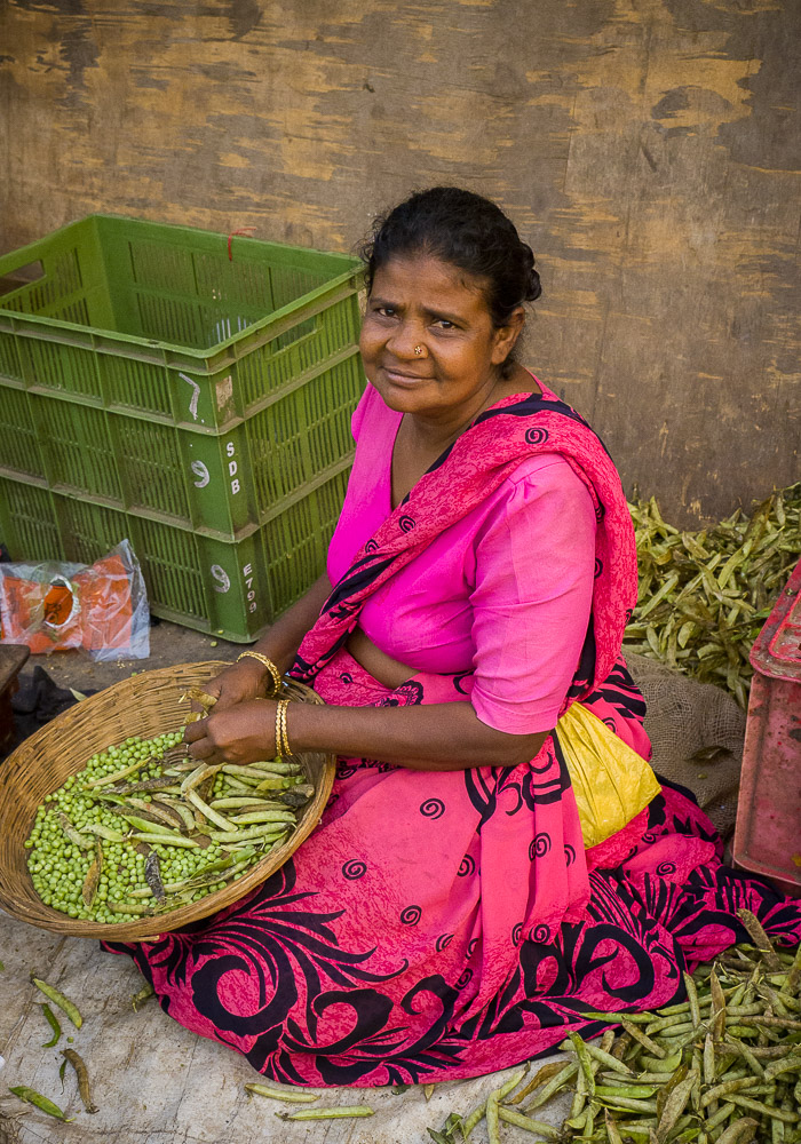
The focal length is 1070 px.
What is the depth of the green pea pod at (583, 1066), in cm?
227.3
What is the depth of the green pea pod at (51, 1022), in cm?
251.0
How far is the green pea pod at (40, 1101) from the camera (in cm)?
235.0
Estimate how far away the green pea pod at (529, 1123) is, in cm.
223.4
